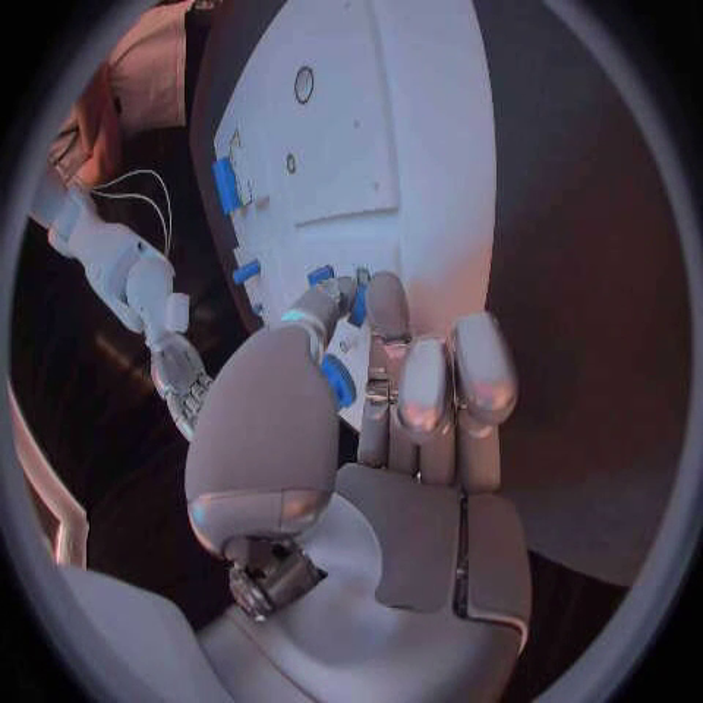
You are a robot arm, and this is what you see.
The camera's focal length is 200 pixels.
What is the depth value of the surface at 390,163? No need to be exact. Answer: Approx. 87 mm
Depth estimate for the surface at 300,160, please. No need to be exact. Answer: Approx. 118 mm
How far from the camera would you say the surface at 450,208 is? No need to be exact. Answer: Approx. 84 mm
Quick check: how far is the surface at 277,254 from the surface at 390,163? No need to be exact. Answer: Approx. 160 mm
I'd like the distance from the camera to the surface at 277,254. No need to be exact. Answer: Approx. 206 mm
How far off is the surface at 396,235 from whoever took this picture? No need to be exact. Answer: Approx. 109 mm
please estimate depth for the surface at 292,167
No need to be exact. Answer: Approx. 127 mm
Find the distance between the surface at 368,258 and the camera. No need to be exact. Answer: Approx. 129 mm
